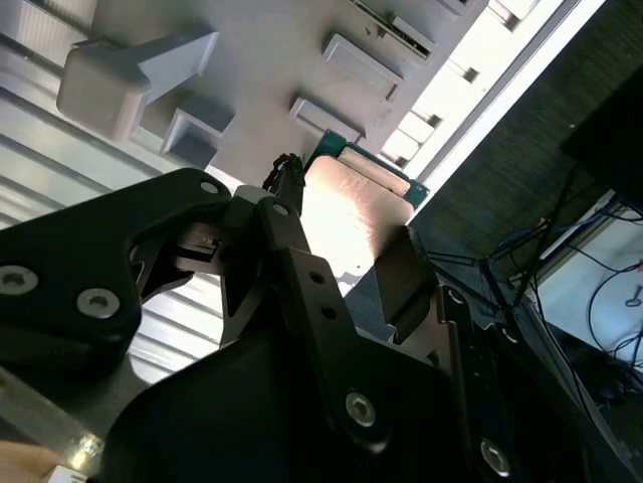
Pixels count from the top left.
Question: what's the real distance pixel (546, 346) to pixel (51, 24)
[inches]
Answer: Somewhere around 49.1 inches.

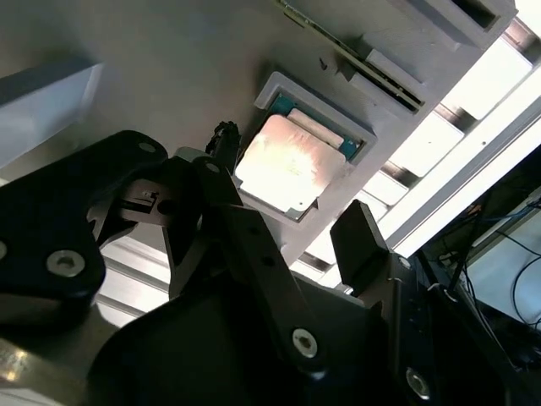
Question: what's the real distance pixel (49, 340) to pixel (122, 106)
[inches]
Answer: Somewhere around 5.1 inches.

